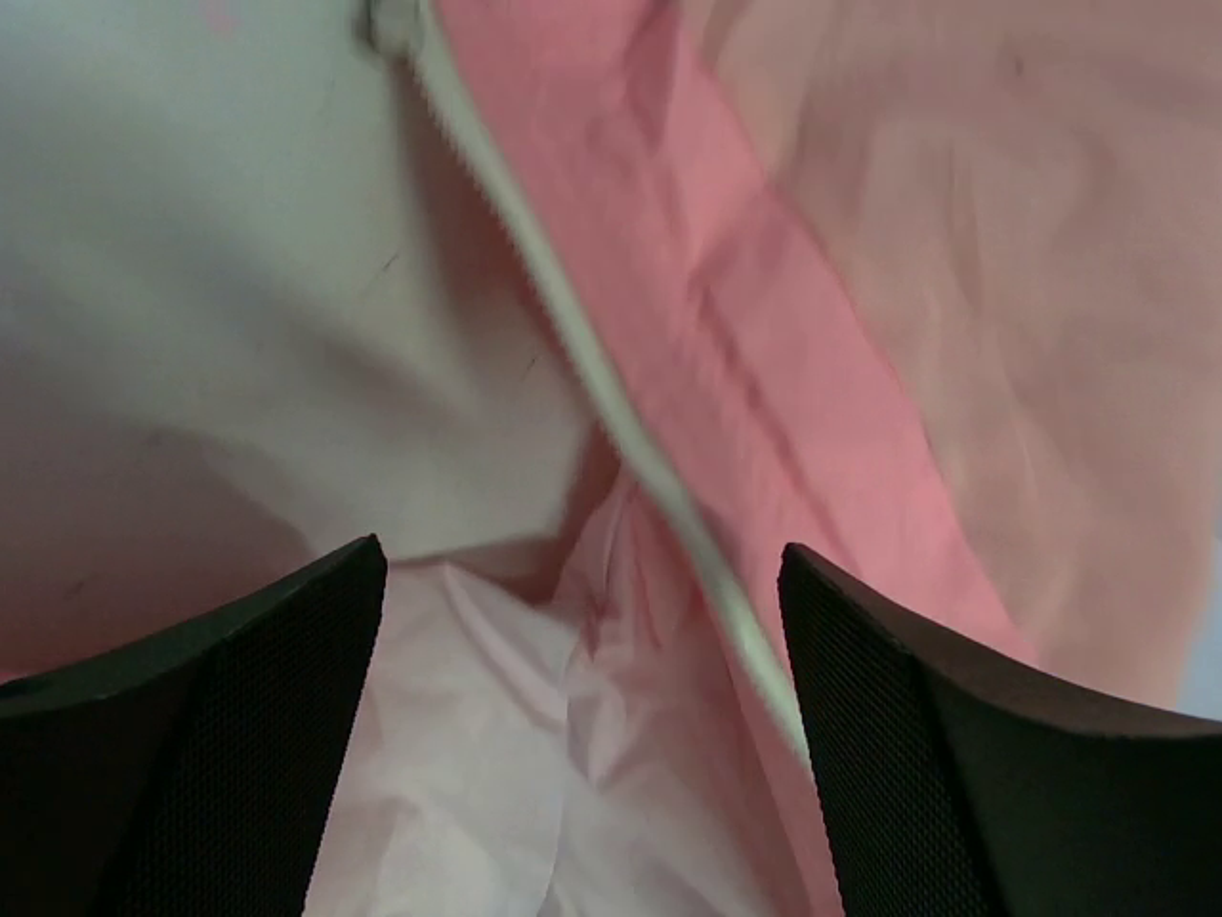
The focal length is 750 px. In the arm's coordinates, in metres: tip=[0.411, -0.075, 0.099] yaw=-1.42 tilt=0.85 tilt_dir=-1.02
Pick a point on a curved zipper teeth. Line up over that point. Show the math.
Curved zipper teeth: at (417, 37)
Where the gripper would land: (360, 406)
Gap right in the picture ≈ 0.025 m
Gap up in the picture ≈ 0.085 m
Picture right, in the arm's axes = (cos(yaw), sin(yaw)) = (cos(-1.42), sin(-1.42)) = (0.150, -0.989)
Picture up, in the arm's axes = (-sin(yaw), cos(yaw)) = (0.989, 0.150)
Move = gap right × picture right + gap up × picture up = 0.025 × (0.150, -0.989) + 0.085 × (0.989, 0.150) = (0.088, -0.012) m
Goal = tip + move = (0.411, -0.075) + (0.088, -0.012) = (0.499, -0.087) m
Length of the move = √(0.088² + (-0.012)²) = 0.089 m
Lined up already (within 0.02 m)? 0.089 ≥ 0.02, so no
